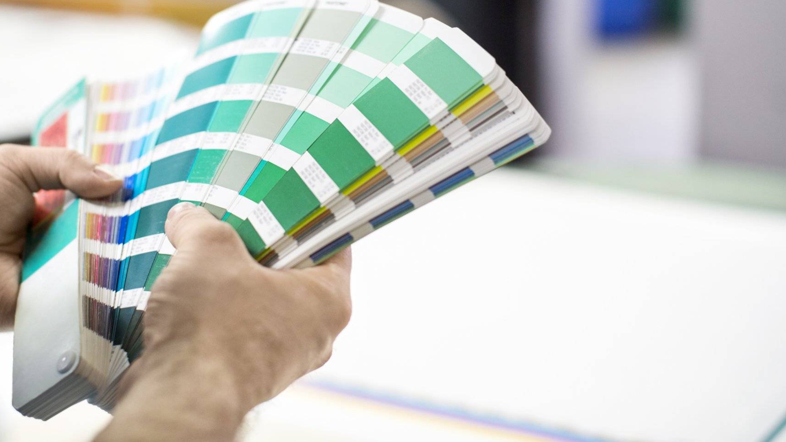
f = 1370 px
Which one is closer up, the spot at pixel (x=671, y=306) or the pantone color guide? The pantone color guide.
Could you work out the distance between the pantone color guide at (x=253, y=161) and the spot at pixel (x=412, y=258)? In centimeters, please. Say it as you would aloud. Twenty-six centimetres.
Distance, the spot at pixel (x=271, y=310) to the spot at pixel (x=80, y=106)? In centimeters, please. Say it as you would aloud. Eighteen centimetres.
